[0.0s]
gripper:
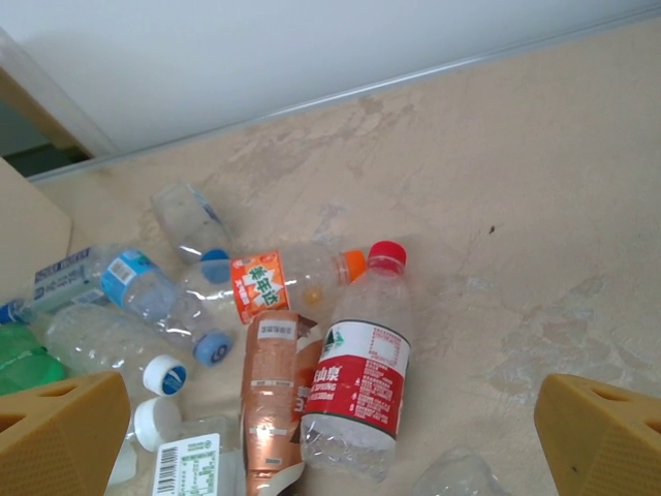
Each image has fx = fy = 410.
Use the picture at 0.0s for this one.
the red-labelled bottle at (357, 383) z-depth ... 9.9 in
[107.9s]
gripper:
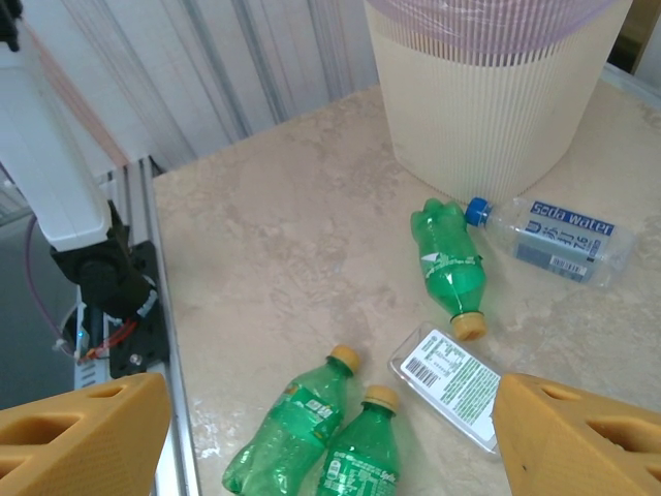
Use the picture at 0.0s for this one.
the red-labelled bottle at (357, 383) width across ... 2.2 in
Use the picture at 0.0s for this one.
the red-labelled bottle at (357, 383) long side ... 6.9 in
